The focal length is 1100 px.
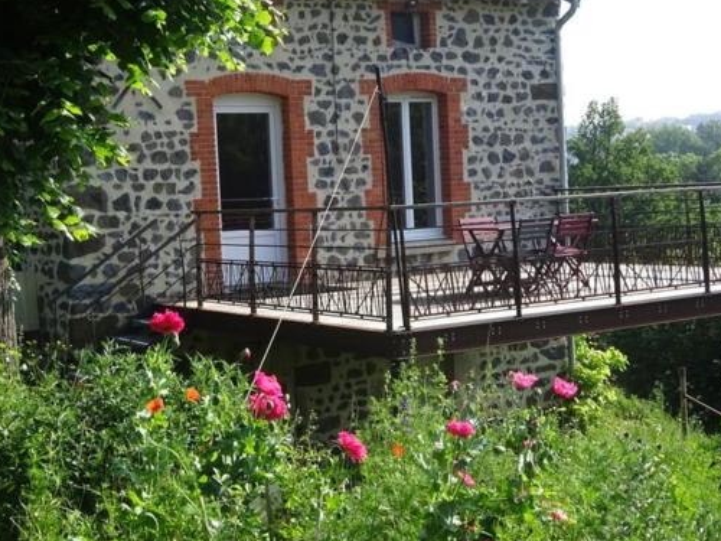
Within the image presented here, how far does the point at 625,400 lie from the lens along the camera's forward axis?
1531cm

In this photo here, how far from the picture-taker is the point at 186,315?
11147 millimetres

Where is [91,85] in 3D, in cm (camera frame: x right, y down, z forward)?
(-189, -130, 768)

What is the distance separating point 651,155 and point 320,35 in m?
25.3

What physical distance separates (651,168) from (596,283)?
25.5 metres

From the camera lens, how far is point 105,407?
181 inches

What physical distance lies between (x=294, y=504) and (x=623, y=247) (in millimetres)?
6955

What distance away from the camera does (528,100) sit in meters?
14.1

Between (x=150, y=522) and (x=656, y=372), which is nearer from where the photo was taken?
(x=150, y=522)

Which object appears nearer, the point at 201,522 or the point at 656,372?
the point at 201,522

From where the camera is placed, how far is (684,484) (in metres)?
5.17

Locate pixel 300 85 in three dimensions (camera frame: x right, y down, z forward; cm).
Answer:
(-68, -209, 1239)

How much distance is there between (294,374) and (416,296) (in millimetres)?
2028

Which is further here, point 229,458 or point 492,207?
point 492,207

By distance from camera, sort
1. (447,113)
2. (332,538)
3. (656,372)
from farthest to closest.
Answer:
1. (656,372)
2. (447,113)
3. (332,538)

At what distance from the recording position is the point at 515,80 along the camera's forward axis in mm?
14038

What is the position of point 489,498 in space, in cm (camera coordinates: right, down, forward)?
(45, 79, 383)

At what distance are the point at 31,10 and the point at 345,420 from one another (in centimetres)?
615

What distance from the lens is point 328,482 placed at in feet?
13.3

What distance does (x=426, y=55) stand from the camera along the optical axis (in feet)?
43.7

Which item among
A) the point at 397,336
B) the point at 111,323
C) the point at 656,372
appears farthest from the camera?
the point at 656,372

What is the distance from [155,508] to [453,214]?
1017 cm

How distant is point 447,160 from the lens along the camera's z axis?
13.5 metres
